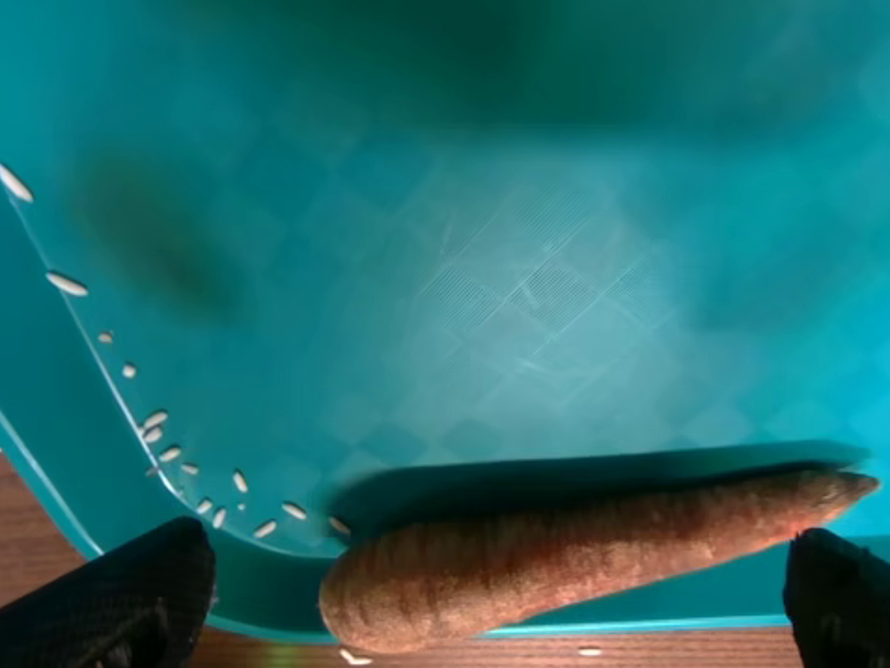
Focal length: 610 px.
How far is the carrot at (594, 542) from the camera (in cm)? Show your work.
Physical size: about 12.3 cm
Edge pixels: (321, 610), (860, 476)
Apparent size = sqrt((860 - 321)^2 + (610 - 476)^2) = 555 px
Depth = focal length * physical size / apparent size = 610 * 12.3 / 555 = 13.5 cm
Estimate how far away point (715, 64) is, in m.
0.090
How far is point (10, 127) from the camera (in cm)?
9.5
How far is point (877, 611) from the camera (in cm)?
7.4
